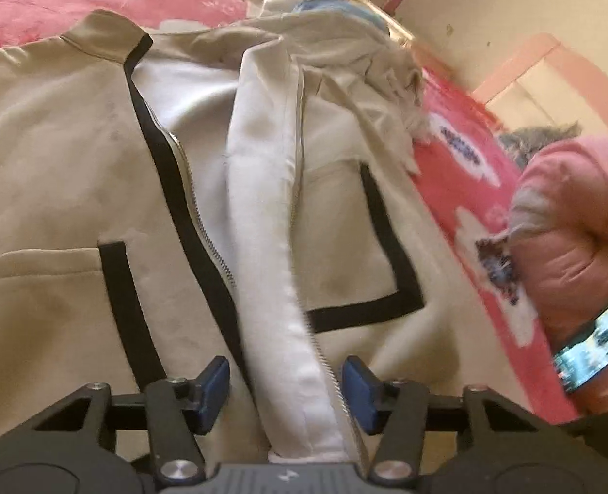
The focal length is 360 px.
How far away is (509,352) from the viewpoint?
1.162 ft

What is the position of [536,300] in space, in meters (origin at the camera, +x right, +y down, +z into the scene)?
(0.348, 0.072, 0.453)

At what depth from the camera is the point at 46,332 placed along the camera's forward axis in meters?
0.131

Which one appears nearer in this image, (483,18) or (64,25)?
(64,25)

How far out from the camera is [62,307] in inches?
5.59

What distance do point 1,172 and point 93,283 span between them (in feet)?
0.313

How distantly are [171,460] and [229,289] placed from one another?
145 mm

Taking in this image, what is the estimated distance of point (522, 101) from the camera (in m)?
1.207

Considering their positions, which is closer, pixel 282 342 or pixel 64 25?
pixel 282 342

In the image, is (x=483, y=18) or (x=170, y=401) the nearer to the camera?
(x=170, y=401)

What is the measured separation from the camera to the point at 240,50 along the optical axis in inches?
15.44

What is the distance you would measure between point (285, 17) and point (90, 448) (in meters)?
0.593

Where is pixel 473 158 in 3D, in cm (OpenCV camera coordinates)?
(39.3, -21.1, 75.7)

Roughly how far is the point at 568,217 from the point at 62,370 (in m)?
0.581

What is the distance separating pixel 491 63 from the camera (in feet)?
4.582

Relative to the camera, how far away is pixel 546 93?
44.32 inches

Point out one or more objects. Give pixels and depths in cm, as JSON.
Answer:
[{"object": "beige jacket", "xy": [32, 181], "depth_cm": 16.3}, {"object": "lit phone screen", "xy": [594, 351], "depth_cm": 37.4}, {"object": "pink sleeve", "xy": [589, 249], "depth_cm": 40.6}, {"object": "red flowered bedspread", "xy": [468, 162], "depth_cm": 70.9}]

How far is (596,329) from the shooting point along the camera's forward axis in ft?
1.241
